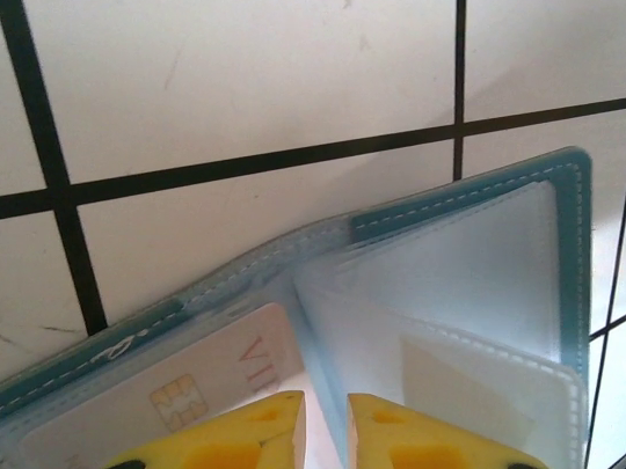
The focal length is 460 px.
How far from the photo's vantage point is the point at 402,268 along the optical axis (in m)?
0.12

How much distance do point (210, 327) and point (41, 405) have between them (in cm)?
3.4

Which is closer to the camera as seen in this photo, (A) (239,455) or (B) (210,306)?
(A) (239,455)

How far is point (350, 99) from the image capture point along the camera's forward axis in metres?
0.11

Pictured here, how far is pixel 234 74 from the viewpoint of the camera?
0.306 feet

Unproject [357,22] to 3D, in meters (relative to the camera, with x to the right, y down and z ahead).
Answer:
(0.010, -0.048, 0.105)

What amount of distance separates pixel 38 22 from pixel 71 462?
3.23 inches

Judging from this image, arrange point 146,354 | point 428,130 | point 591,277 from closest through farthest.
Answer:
point 146,354 < point 428,130 < point 591,277

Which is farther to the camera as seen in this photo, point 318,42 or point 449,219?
point 449,219

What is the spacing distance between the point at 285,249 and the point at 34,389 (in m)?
0.06

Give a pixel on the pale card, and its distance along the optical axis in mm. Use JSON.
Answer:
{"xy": [160, 395], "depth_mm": 96}

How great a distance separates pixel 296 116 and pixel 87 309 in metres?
0.06

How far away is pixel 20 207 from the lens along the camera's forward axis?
0.08 meters

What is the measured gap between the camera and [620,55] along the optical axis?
0.16 meters

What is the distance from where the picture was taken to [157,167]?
9.0cm

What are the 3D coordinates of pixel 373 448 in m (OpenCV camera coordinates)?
(0.009, 0.032, 0.066)

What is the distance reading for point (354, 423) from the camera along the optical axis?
7.5 centimetres

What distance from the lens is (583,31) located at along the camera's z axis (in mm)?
146
